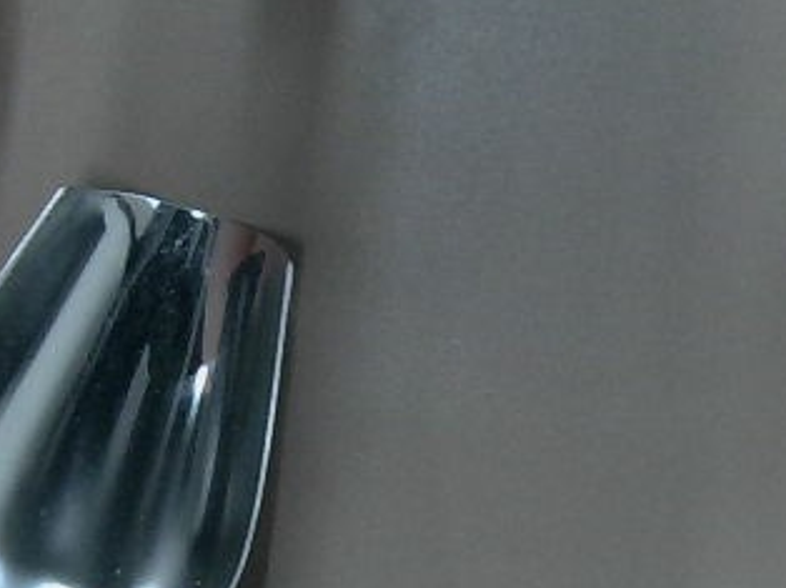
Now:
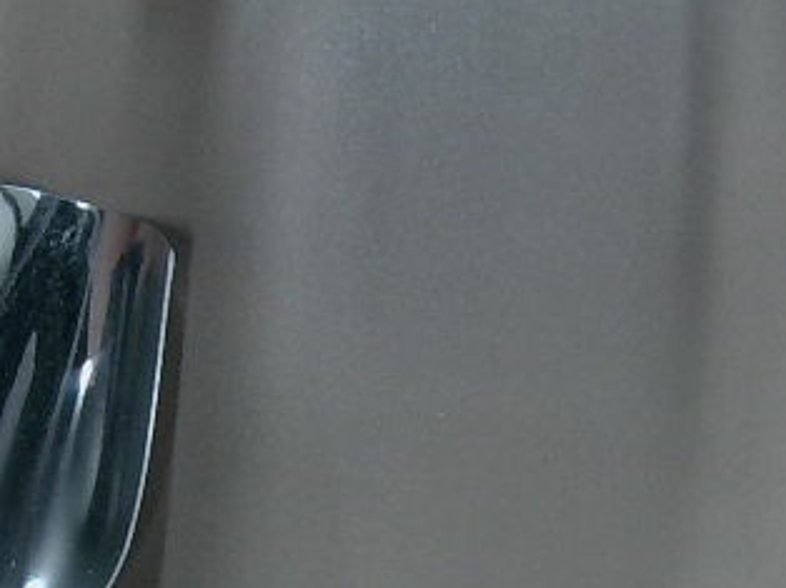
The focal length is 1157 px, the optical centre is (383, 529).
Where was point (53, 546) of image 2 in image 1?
[167, 556]
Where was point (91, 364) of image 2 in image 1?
[205, 373]
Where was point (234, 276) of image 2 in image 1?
[344, 287]
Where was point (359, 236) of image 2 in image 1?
[471, 249]
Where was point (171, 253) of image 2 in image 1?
[289, 265]
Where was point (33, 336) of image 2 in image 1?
[147, 344]
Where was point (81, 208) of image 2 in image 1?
[196, 218]
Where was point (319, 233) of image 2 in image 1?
[431, 245]
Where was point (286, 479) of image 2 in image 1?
[393, 492]
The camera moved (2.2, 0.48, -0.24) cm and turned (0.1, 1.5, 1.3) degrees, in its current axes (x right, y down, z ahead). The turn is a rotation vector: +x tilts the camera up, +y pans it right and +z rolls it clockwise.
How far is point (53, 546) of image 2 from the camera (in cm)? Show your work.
In image 1: (167, 556)
Lens distortion: small
Corrected for the turn = (167, 556) rotated by (-0.1, -1.5, -1.3) degrees = (136, 563)
Parallax in x = 136 - 53 = 83 px
Pixels from centre = 136 - 383 = -247 px
Depth = (focal length * move right - pixels from centre * move ahead) / parallax = (1157 * 2.2 - (-247) * (-0.24)) / 83 = (2545.4 - 59.28) / 83 = 2486.12 / 83 = 30.0 cm
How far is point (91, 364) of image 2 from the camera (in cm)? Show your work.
In image 1: (205, 373)
Lens distortion: small
Corrected for the turn = (205, 373) rotated by (-0.1, -1.5, -1.3) degrees = (170, 379)
Parallax in x = 170 - 91 = 79 px
Pixels from centre = 170 - 383 = -213 px
Depth = (focal length * move right - pixels from centre * move ahead) / parallax = (1157 * 2.2 - (-213) * (-0.24)) / 79 = (2545.4 - 51.12) / 79 = 2494.28 / 79 = 31.6 cm
